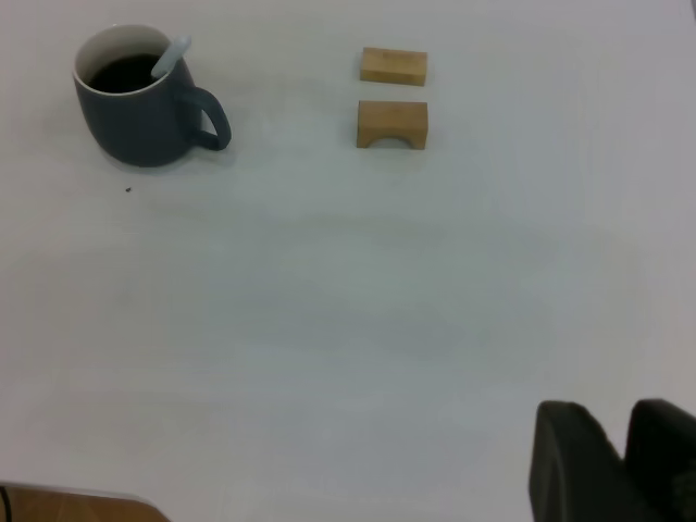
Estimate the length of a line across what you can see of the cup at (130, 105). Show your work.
Physical size: about 9.1 cm
Endpoints: (89, 126), (191, 76)
Size in pixels = sqrt((191 - 89)^2 + (126 - 76)^2) = 114 px
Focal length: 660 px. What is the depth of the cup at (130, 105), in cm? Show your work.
Distance = focal length * physical size / size in pixels = 660 * 9.1 / 114 = 52.7 cm
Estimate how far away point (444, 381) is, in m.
0.485
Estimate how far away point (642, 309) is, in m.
0.517
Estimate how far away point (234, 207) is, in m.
0.555
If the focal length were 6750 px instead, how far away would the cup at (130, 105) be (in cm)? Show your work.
Distance = focal length * physical size / size in pixels = 6750 * 9.1 / 114 = 538.8 cm
